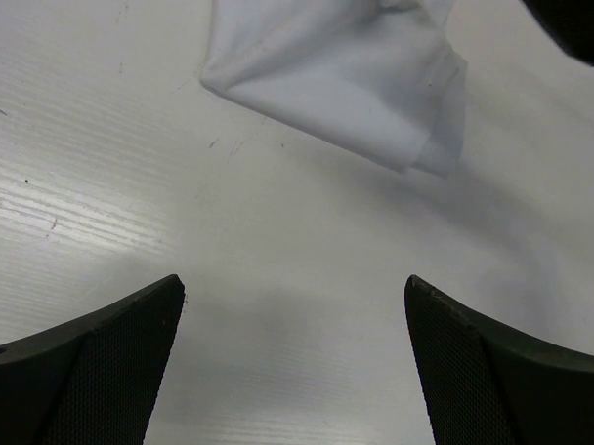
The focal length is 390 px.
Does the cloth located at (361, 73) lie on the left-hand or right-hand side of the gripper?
right

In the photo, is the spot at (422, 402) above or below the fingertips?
below

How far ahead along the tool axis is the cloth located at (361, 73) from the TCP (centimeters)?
around 16.6cm

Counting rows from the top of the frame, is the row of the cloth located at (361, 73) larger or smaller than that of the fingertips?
smaller

